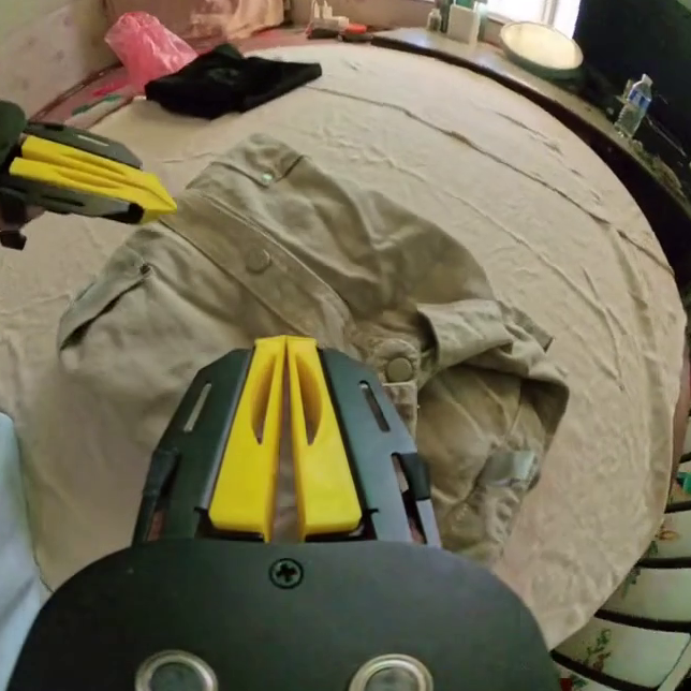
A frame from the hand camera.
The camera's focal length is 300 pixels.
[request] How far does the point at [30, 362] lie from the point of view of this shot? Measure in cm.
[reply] about 19.5 cm
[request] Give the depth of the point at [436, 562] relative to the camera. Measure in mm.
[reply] about 49 mm
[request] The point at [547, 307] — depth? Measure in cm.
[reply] about 27.3 cm
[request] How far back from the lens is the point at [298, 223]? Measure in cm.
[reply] about 19.5 cm
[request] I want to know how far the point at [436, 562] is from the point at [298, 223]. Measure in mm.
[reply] about 199 mm
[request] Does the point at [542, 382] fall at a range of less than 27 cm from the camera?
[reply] yes
